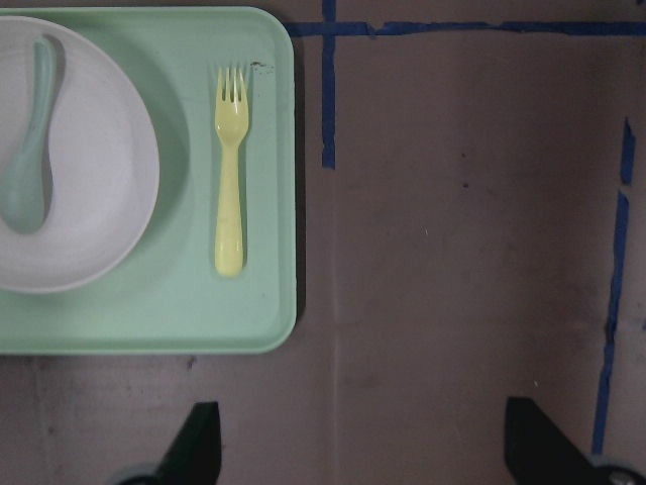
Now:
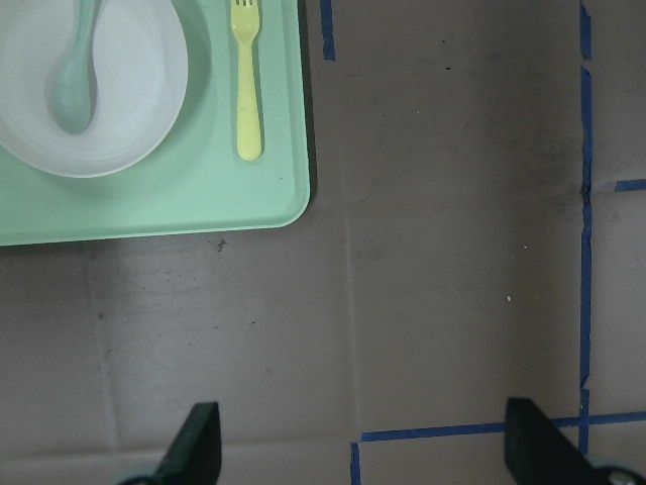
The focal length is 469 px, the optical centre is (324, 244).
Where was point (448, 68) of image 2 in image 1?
[465, 184]
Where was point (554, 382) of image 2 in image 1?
out of view
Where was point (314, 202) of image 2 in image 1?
[300, 323]
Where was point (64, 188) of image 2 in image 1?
[12, 294]
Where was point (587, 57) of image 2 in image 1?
[627, 182]
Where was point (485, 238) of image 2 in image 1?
[491, 373]
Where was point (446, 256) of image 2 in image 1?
[447, 389]
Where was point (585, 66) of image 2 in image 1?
[624, 192]
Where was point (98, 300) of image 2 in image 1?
[50, 416]
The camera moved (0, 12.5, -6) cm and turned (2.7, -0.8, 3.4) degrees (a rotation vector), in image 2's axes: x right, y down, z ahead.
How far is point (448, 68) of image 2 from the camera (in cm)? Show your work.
Match in image 1: (465, 184)
Lens distortion: small
With the camera's turn undone = (465, 184) rotated by (-2.7, 0.8, -3.4) degrees = (468, 198)
Parallax in y = 198 − 68 = 130 px
Pixels from centre = 198 − 244 = -46 px
Depth = (focal length × move down − pixels from centre × move ahead) / parallax = (469 × 12.5 − (-46) × (-6)) / 130 = (5862.5 − 276) / 130 = 5586.5 / 130 = 43.0 cm
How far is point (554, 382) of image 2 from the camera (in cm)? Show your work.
Match in image 1: out of view, so can't triangulate
Depth by eye ≈ 47.3 cm
